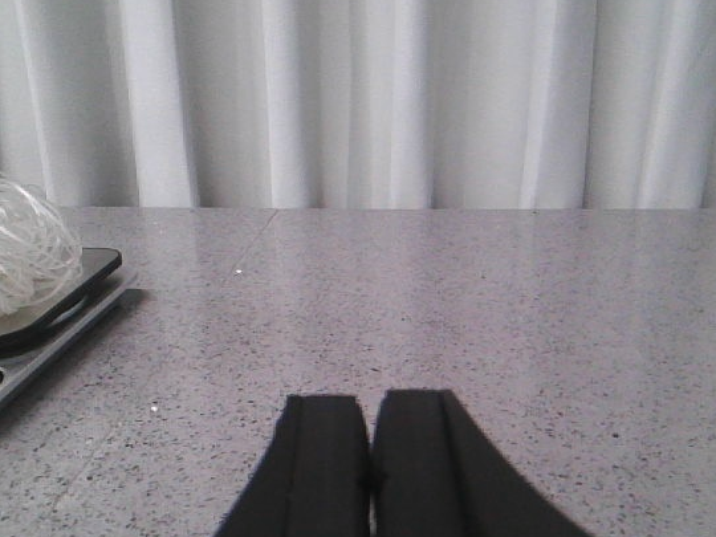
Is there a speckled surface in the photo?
Yes, a large speckled surface fills much of the view.
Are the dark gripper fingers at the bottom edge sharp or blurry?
Blurry
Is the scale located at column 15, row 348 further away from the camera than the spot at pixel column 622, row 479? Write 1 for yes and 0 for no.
1
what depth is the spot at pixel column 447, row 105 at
The camera sees the spot at pixel column 447, row 105 at a depth of 691 mm.
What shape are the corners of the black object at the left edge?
Rounded
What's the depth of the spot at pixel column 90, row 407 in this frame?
From the lens, the spot at pixel column 90, row 407 is about 334 mm away.
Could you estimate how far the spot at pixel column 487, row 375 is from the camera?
The picture puts the spot at pixel column 487, row 375 at a depth of 363 mm.
